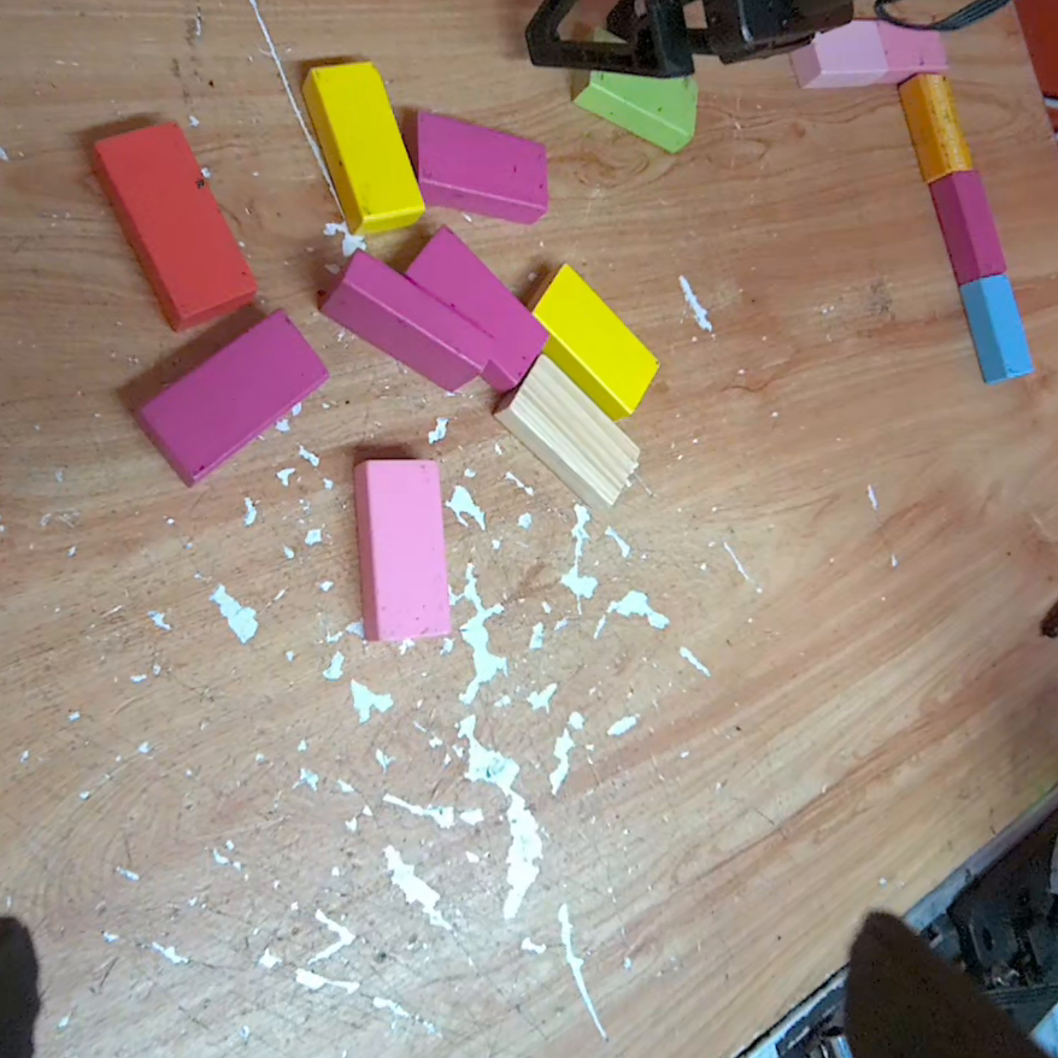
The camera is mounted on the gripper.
the yellow block at (351, 113) → the blue block at (1001, 350) length	396 mm
direct distance the magenta block at (239, 394)–the red block at (175, 224)	57 mm
width of the red block at (175, 224) in scene	31 mm
nearer of the red block at (175, 224) and the blue block at (1001, 350)	the red block
the magenta block at (239, 394) long side	60 mm
